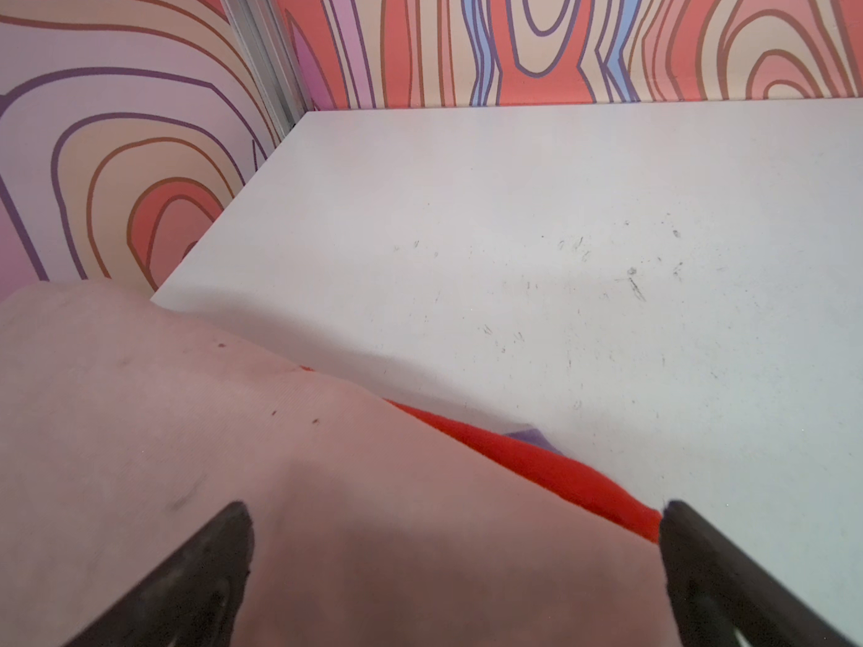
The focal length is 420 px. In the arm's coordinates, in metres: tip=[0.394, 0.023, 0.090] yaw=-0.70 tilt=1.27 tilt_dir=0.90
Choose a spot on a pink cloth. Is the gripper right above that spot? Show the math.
Pink cloth: at (116, 474)
Spot straight below the gripper: (461, 567)
Offset right in the image ≈ -0.093 m
Offset up in the image ≈ 0.019 m
Image right, in the arm's axes = (cos(yaw), sin(yaw)) = (cos(-0.70), sin(-0.70)) = (0.765, -0.644)
Image up, in the arm's axes = (-sin(yaw), cos(yaw)) = (0.644, 0.765)
Move = offset right × image right + offset up × image up = -0.093 × (0.765, -0.644) + 0.019 × (0.644, 0.765) = (-0.059, 0.074) m
Goal = tip + move = (0.394, 0.023) + (-0.059, 0.074) = (0.335, 0.097) m
Length of the move = √((-0.059)² + 0.074²) = 0.095 m
Lined up (within 0.02 m)? 0.095 ≥ 0.02, so no
